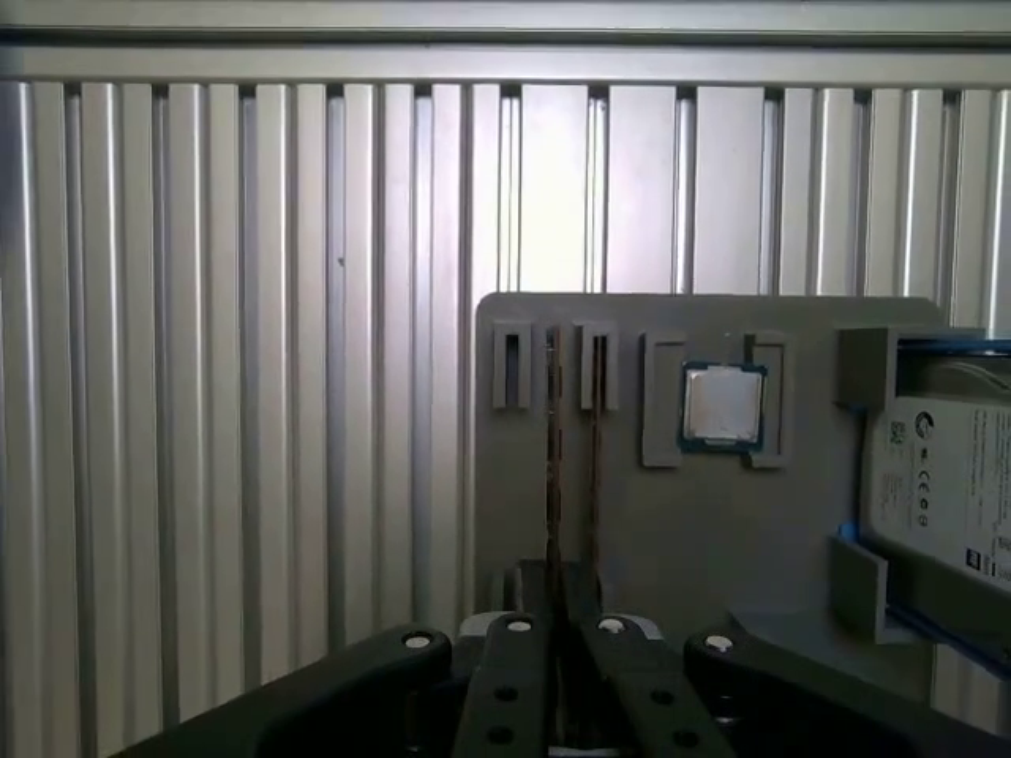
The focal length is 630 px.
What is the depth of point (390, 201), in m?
0.281
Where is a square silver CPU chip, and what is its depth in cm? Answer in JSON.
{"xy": [721, 411], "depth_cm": 26.4}
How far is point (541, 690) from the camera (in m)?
0.092
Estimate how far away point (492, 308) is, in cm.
27.5
